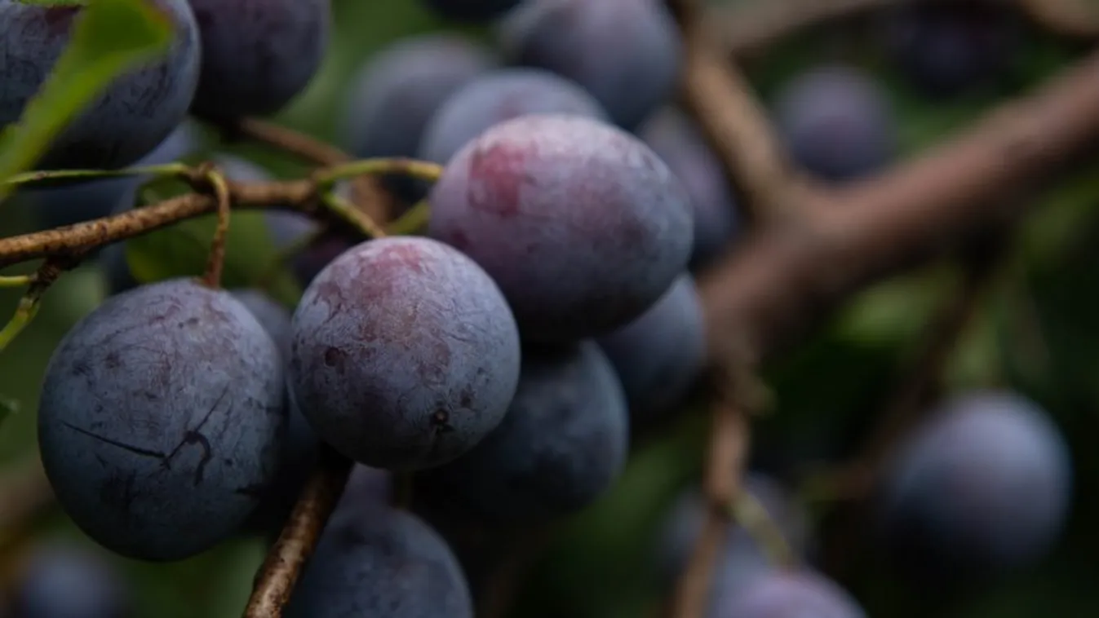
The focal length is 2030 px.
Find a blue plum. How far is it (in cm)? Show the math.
Location: (161, 419)
Edges: (129, 555), (195, 284)
Apparent size = √((195 − 129)² + (555 − 284)²) = 279 px
True size ≈ 3.1 cm
Distance from the camera = focal length × true size / apparent size = 2030 × 3.1 / 279 = 22.6 cm
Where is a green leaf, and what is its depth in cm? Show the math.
Location: (195, 255)
Edges: (126, 244), (289, 272)
Apparent size = √((289 − 126)² + (272 − 244)²) = 165 px
True size ≈ 2.1 cm
Distance from the camera = focal length × true size / apparent size = 2030 × 2.1 / 165 = 25.8 cm
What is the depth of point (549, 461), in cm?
24.5
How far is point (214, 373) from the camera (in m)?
0.220
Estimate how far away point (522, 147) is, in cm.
24.0
